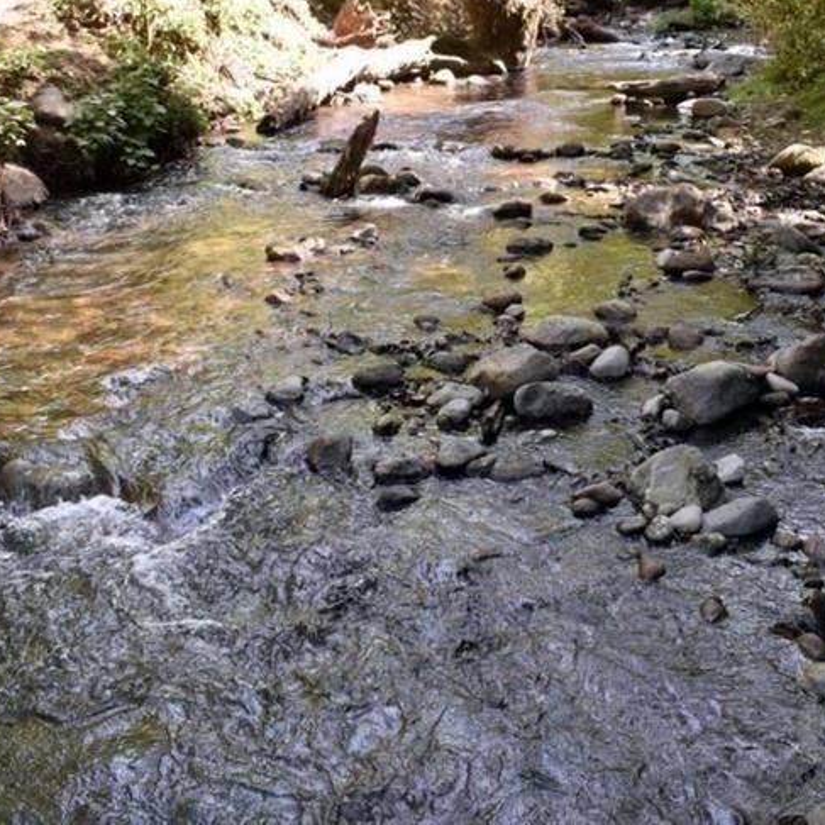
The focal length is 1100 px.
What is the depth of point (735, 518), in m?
4.820
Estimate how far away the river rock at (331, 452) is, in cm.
555.9
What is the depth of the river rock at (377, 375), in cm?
636.7
